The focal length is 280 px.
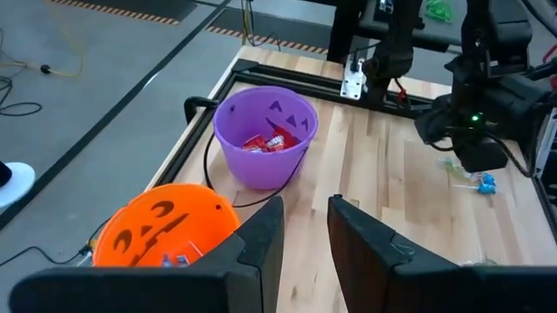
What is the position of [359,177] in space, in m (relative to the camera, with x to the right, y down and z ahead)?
(0.163, 0.038, 0.583)

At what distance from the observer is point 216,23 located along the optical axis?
108.55 inches

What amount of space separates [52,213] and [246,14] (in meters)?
1.335

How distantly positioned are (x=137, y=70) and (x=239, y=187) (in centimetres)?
208.6

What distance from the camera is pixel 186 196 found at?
407mm

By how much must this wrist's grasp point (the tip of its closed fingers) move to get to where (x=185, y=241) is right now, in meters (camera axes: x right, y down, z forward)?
(-0.166, 0.115, 0.350)

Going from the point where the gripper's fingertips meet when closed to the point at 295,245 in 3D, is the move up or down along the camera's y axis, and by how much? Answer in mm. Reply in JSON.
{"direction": "down", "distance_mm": 129}

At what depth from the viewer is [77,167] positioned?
5.150 ft

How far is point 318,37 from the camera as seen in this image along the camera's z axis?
266.7 cm

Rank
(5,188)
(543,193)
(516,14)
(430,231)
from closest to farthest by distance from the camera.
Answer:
(516,14)
(430,231)
(543,193)
(5,188)

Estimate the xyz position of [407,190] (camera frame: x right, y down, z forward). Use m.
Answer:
(0.256, 0.064, 0.568)

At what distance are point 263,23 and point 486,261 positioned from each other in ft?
9.289

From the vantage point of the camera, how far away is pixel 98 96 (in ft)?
6.478

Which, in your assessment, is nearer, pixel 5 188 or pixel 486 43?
pixel 486 43

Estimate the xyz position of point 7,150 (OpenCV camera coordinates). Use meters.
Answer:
(-1.586, -0.049, 1.618)

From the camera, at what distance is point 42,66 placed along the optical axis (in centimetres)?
209.9

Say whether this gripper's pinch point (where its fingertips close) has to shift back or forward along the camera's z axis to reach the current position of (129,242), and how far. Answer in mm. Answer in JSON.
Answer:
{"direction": "forward", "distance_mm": 277}

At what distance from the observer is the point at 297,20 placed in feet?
9.387

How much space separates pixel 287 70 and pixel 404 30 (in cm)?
31.8

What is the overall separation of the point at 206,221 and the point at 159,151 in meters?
1.386

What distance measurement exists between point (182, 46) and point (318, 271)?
249.8 cm

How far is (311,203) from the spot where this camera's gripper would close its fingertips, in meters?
0.436

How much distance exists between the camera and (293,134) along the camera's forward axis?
58.8 centimetres

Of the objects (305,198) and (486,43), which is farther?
(305,198)

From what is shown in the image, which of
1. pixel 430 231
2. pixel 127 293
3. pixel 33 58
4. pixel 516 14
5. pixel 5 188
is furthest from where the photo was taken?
pixel 33 58

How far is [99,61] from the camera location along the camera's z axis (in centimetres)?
223.8

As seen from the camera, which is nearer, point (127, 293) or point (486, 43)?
point (127, 293)
